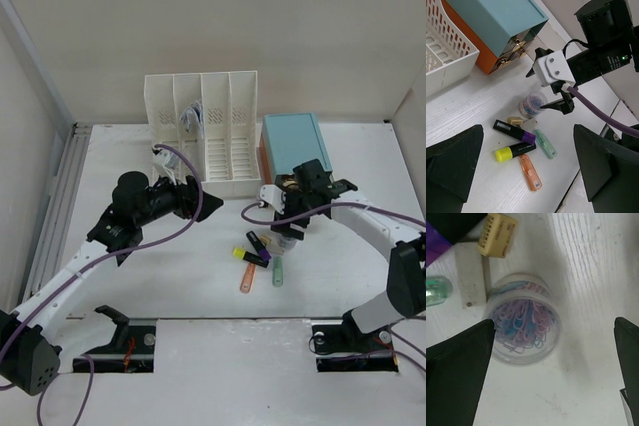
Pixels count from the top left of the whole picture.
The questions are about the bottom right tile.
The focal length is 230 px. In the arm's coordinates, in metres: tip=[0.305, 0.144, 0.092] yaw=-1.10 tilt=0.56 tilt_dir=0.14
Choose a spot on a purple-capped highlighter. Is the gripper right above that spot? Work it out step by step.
Purple-capped highlighter: pixel (454, 214)
Going straight down, the gripper lands at: (548, 308)
Error right in the image ≈ -0.059 m
Error up in the image ≈ 0.066 m
Image right, in the arm's axes = (cos(yaw), sin(yaw)) = (cos(-1.10), sin(-1.10)) = (0.454, -0.891)
Image up, in the arm's axes = (-sin(yaw), cos(yaw)) = (0.891, 0.454)
Move = error right * image right + error up * image up = -0.059 * (0.454, -0.891) + 0.066 * (0.891, 0.454) = (0.032, 0.083) m
New position = tip + move = (0.305, 0.144) + (0.032, 0.083) = (0.337, 0.227) m
Length of the move = sqrt(0.032^2 + 0.083^2) = 0.089 m
Lined up (within 0.02 m)? 0.089 >= 0.02, so no
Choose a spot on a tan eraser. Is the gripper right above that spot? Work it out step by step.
Tan eraser: pixel (497, 234)
Going straight down, the gripper lands at: (548, 308)
Error right in the image ≈ -0.032 m
Error up in the image ≈ 0.052 m
Image right, in the arm's axes = (cos(yaw), sin(yaw)) = (cos(-1.10), sin(-1.10)) = (0.454, -0.891)
Image up, in the arm's axes = (-sin(yaw), cos(yaw)) = (0.891, 0.454)
Move = error right * image right + error up * image up = -0.032 * (0.454, -0.891) + 0.052 * (0.891, 0.454) = (0.032, 0.052) m
New position = tip + move = (0.305, 0.144) + (0.032, 0.052) = (0.337, 0.196) m
Length of the move = sqrt(0.032^2 + 0.052^2) = 0.061 m
Lined up (within 0.02 m)? 0.061 >= 0.02, so no
